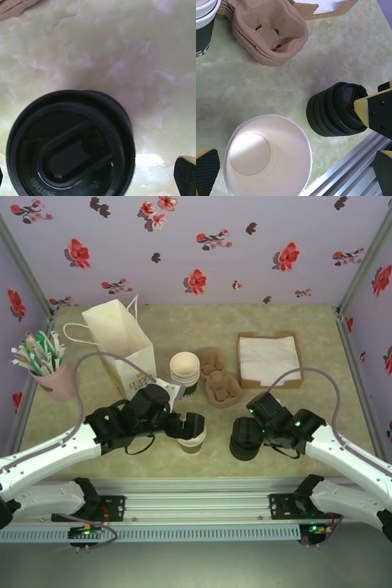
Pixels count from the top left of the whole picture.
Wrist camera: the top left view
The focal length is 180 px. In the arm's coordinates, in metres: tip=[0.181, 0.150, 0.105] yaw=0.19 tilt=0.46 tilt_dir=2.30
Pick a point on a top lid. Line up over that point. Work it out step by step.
Top lid: at (71, 151)
Where the gripper would land: (95, 152)
Offset right in the picture ≈ -0.016 m
Offset up in the picture ≈ 0.000 m
Picture right, in the arm's axes = (cos(yaw), sin(yaw)) = (cos(0.19), sin(0.19)) = (0.982, 0.189)
Picture up, in the arm's axes = (-sin(yaw), cos(yaw)) = (-0.189, 0.982)
Move = offset right × picture right + offset up × picture up = -0.016 × (0.982, 0.189) + 0.000 × (-0.189, 0.982) = (-0.016, -0.003) m
New position = tip + move = (0.181, 0.150) + (-0.016, -0.003) = (0.165, 0.147) m
Length of the move = √((-0.016)² + (-0.003)²) = 0.016 m
Already lined up (within 0.02 m)? 0.016 < 0.02, so yes
